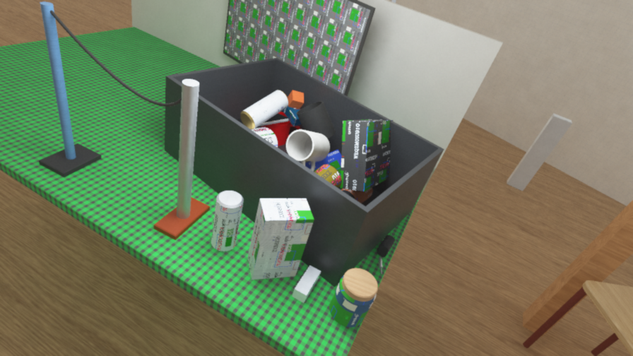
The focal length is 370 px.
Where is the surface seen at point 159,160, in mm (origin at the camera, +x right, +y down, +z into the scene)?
(-418, -46, 995)

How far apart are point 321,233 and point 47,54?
1.208 m

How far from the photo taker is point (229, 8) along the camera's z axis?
138.7cm

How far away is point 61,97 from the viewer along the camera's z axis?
0.801 metres

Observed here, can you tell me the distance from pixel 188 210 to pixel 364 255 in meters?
0.417

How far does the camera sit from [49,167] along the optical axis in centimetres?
86.5

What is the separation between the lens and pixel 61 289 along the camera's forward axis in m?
1.421

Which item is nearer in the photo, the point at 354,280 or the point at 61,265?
the point at 354,280

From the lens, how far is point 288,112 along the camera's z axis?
1.118 metres

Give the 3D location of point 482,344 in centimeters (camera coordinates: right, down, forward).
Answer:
(75.4, 75.7, 170.3)

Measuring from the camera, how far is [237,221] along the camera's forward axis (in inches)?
30.22

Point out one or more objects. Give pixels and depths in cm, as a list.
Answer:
- charger (386, 246): 89.6 cm
- block (306, 284): 76.0 cm
- can (227, 220): 74.9 cm
- monitor (301, 35): 121.5 cm

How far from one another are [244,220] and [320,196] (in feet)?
0.823

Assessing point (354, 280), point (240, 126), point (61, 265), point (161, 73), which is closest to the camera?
point (354, 280)

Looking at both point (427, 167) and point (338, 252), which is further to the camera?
point (427, 167)

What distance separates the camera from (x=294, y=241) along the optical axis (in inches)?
28.68

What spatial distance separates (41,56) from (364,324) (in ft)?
5.242

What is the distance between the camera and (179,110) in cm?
92.4
